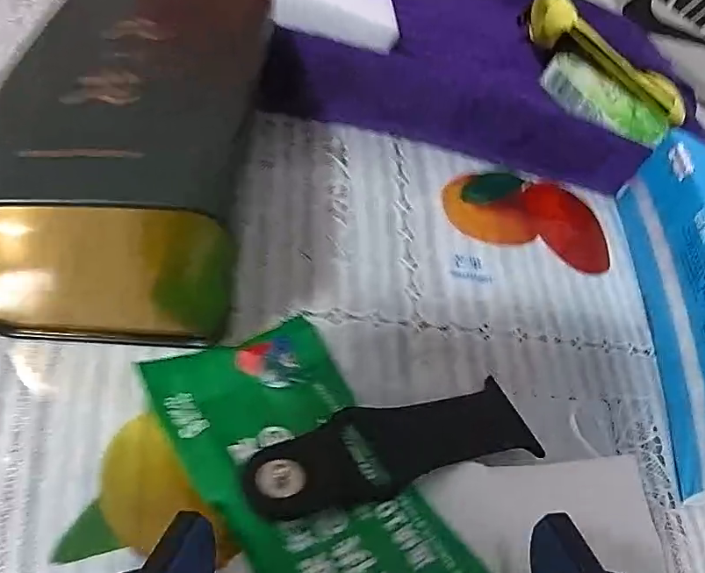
Looking through the camera, the spot at pixel 276,444 is about 131 mm away.
Of the spot at pixel 161,449 and the spot at pixel 171,542, the lower depth value goes to the spot at pixel 171,542.
The 3D distance between the spot at pixel 171,542 and the spot at pixel 276,444 comes to 45 mm.
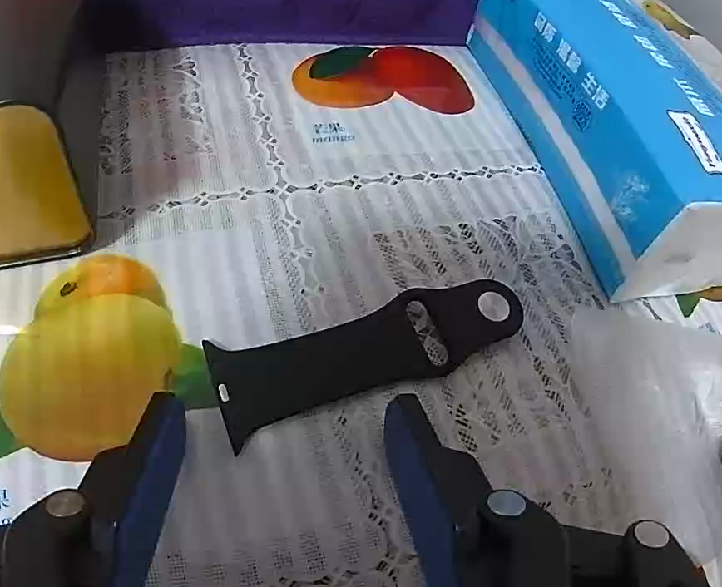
Looking through the camera, the spot at pixel 626,69 is about 156 mm away.
Of the spot at pixel 180,215 and the spot at pixel 24,71, the lower depth value goes to the spot at pixel 24,71.
The 3D distance between the spot at pixel 203,189 and the spot at pixel 180,215 comes to 13 mm.
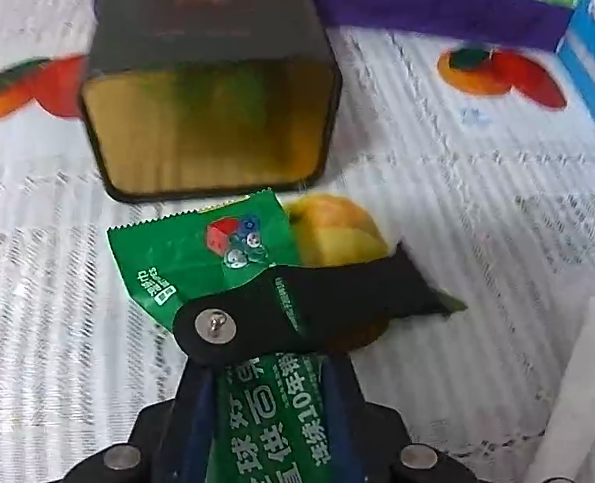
Looking through the camera, the spot at pixel 589,433 is about 135 mm away.
Of the spot at pixel 363,47 and the spot at pixel 197,436, the lower depth value goes to the spot at pixel 197,436.
The 3D distance between the spot at pixel 73,42 and the spot at pixel 363,47 comes to 157 mm.
